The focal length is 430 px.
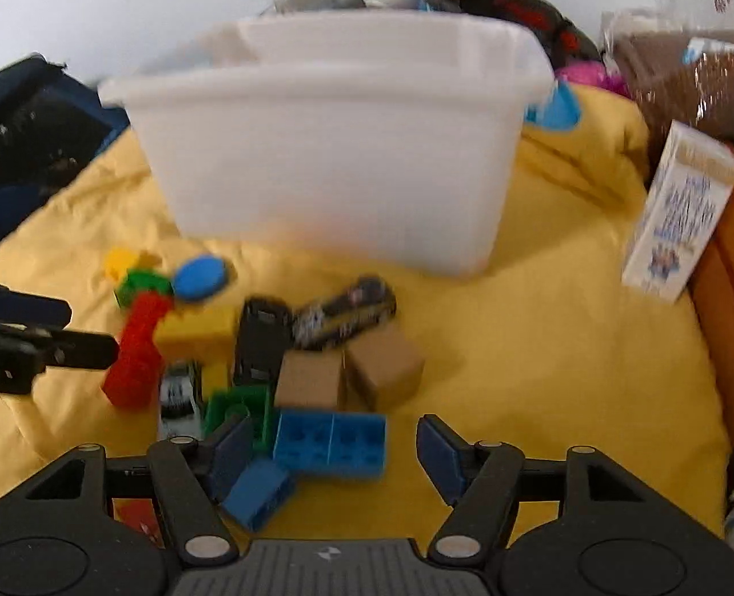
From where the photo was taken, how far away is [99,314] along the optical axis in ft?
0.83

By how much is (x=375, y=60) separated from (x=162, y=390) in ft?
0.97

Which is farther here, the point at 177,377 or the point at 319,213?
the point at 319,213

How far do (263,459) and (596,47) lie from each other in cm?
65.3

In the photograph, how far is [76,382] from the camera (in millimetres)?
216

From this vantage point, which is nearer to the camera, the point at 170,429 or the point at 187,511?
the point at 187,511

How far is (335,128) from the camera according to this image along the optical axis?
0.20 meters

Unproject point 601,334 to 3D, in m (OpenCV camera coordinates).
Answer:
(0.144, 0.020, 0.233)

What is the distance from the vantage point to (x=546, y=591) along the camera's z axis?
43 mm

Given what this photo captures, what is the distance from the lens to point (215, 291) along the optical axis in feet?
0.86

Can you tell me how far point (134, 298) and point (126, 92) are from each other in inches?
5.17

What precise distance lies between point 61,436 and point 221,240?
0.18 m

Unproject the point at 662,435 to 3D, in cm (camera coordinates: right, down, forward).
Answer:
(15.8, 6.9, 17.6)

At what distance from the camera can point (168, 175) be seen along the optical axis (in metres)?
0.26

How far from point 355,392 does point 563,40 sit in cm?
58.1

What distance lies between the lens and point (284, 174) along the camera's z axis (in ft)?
0.78

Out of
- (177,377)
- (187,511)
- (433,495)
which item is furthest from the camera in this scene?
(177,377)

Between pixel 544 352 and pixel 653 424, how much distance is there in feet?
0.25

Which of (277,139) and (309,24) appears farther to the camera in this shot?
(309,24)

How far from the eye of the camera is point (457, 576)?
0.05 meters

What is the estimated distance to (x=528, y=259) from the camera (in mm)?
279

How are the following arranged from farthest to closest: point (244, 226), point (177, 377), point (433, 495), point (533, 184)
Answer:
point (533, 184) → point (244, 226) → point (177, 377) → point (433, 495)

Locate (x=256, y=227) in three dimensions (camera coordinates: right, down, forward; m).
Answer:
(-0.074, -0.048, 0.278)
